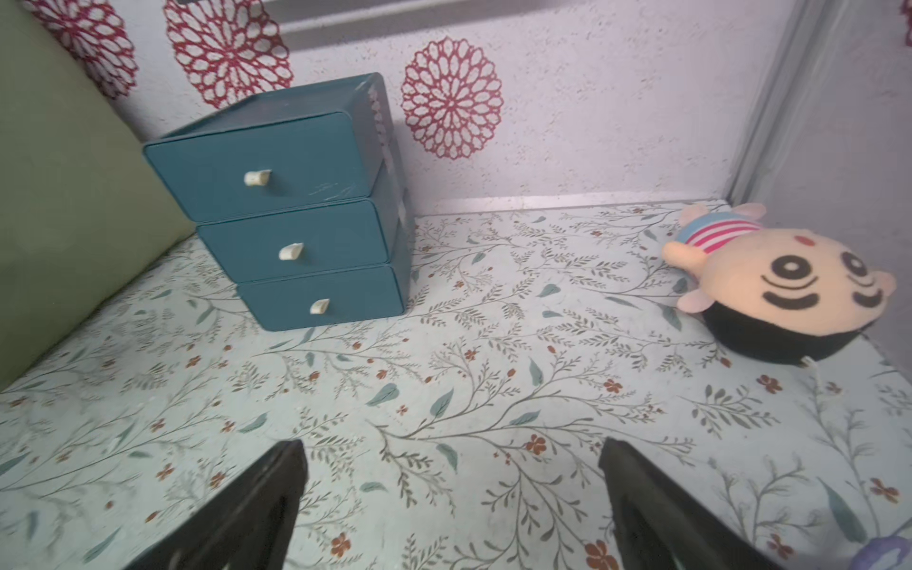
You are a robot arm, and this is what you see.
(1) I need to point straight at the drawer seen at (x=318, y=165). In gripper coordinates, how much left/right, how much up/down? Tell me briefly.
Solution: You'd move 12.3 cm to the left and 4.6 cm up.
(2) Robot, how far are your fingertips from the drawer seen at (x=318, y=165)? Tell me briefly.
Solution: roughly 27.0 cm
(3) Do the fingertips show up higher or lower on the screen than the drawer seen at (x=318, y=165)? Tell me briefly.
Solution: In the picture, the fingertips appear lower than the drawer seen at (x=318, y=165).
